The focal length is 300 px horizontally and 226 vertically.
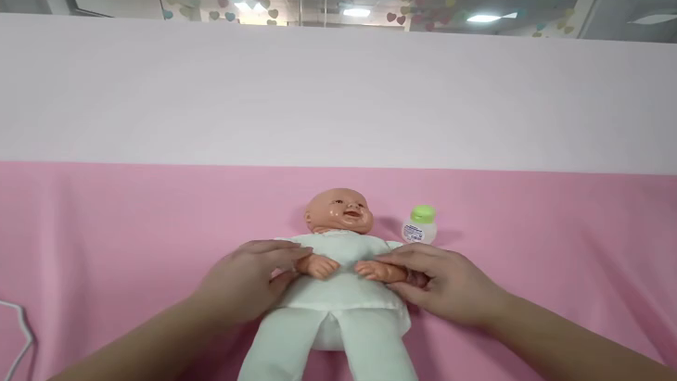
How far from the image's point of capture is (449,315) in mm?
324

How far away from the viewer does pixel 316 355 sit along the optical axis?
1.120 feet

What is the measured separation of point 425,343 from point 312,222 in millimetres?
258

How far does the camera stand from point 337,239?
1.496 ft

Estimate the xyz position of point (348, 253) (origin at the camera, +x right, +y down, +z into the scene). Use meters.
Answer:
(0.015, 0.117, 0.425)

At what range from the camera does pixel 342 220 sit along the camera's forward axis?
0.459 m

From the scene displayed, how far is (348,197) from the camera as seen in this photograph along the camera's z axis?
49.3cm

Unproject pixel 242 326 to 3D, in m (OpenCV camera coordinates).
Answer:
(-0.098, 0.184, 0.314)

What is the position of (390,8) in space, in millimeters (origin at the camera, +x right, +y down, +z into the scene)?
(795, -3701, 4317)

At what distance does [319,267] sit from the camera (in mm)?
371

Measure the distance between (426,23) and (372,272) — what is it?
2.364 metres

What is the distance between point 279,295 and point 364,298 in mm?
101

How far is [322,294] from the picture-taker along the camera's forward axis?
355mm

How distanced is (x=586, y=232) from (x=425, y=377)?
1.652ft

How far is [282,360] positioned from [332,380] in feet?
0.249

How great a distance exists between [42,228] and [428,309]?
0.708 meters

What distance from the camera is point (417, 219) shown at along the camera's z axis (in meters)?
0.507

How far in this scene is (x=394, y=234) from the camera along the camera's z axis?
1.849ft
